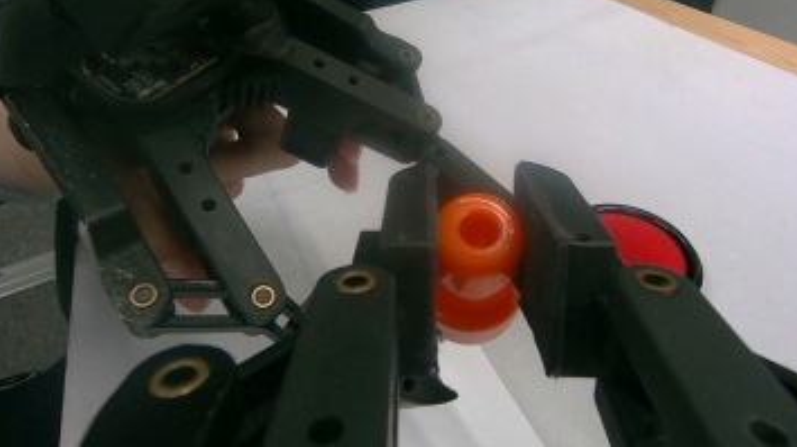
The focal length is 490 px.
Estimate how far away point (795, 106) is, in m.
0.34
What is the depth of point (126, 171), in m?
0.11
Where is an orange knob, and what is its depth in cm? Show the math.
Position in the image: (481, 225)
Edges: (475, 343), (484, 195)
Apparent size = √((484 - 475)² + (343 - 195)²) = 148 px
True size ≈ 3.0 cm
Depth = focal length · true size / apparent size = 490 · 3.0 / 148 = 9.9 cm
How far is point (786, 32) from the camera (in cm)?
141.6
